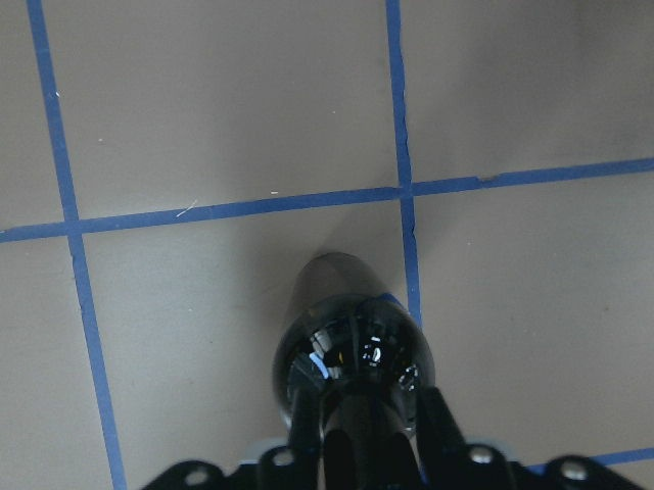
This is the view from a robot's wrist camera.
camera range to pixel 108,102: 32.7 cm.
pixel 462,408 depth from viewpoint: 37.5 cm.
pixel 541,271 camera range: 36.3 cm.
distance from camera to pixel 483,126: 34.5 cm.
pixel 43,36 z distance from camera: 31.8 cm.
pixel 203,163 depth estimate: 33.6 cm.
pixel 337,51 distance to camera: 33.1 cm.
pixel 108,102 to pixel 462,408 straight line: 34.8 cm.
